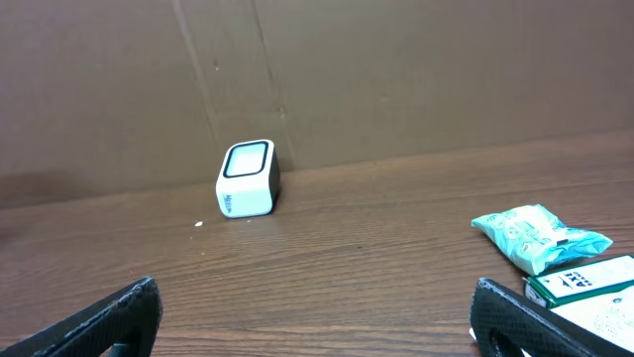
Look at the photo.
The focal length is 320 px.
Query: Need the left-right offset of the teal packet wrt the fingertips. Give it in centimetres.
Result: For the fingers to line up with the teal packet, the hand should shift 20.4 centimeters right.
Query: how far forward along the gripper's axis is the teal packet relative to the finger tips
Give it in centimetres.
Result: Projected onto the approach axis, the distance from the fingertips to the teal packet comes to 17.7 centimeters.
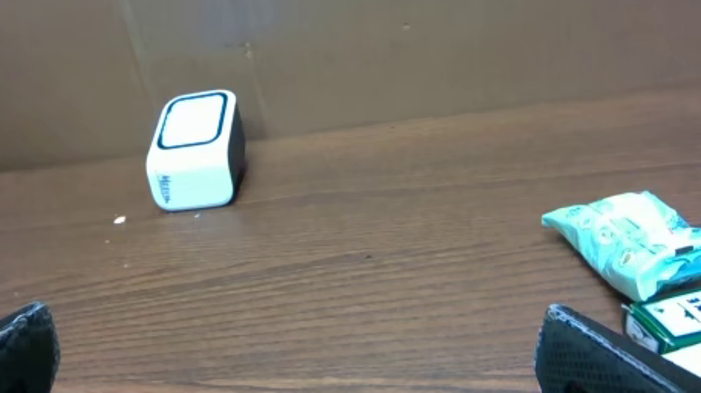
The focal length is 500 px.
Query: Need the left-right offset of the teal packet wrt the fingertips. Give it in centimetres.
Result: For the fingers to line up with the teal packet, the hand should shift 20.4 centimeters right.
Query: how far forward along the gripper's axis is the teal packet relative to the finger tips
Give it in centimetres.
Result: Projected onto the approach axis, the distance from the fingertips to the teal packet comes to 16.2 centimeters.
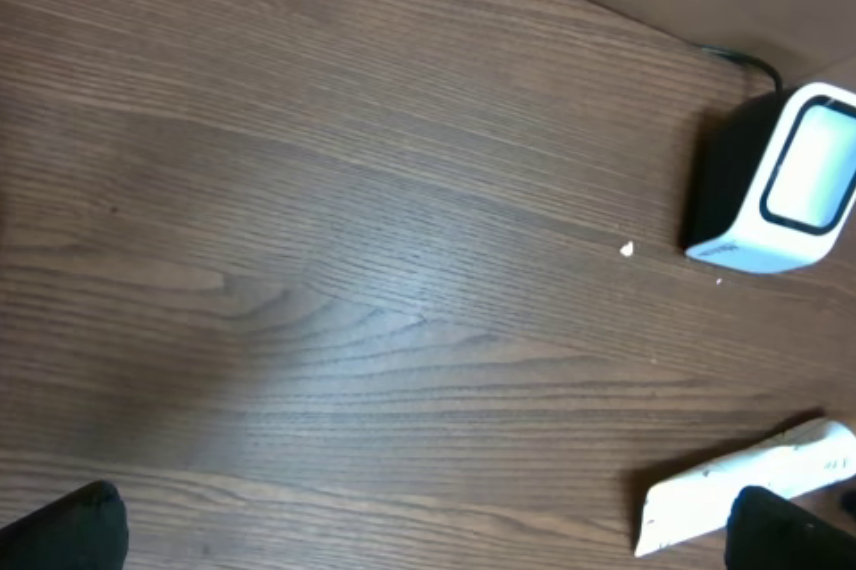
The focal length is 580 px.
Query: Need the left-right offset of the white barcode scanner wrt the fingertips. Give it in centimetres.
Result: For the fingers to line up with the white barcode scanner, the hand should shift 24.9 centimeters right.
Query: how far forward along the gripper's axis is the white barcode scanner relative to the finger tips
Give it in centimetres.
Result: Projected onto the approach axis, the distance from the fingertips to the white barcode scanner comes to 31.9 centimeters.
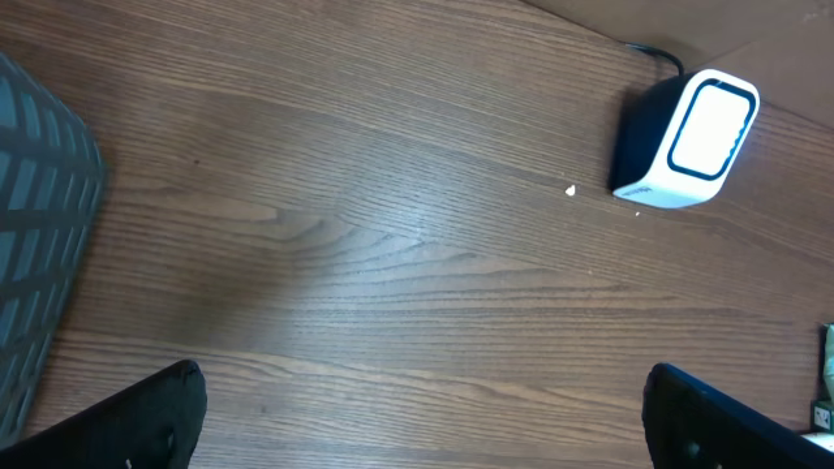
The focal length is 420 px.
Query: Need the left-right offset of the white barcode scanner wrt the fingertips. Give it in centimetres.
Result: For the fingers to line up with the white barcode scanner, the hand should shift 24.4 centimeters right.
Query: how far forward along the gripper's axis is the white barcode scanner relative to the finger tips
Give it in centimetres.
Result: Projected onto the approach axis, the distance from the fingertips to the white barcode scanner comes to 31.9 centimeters.
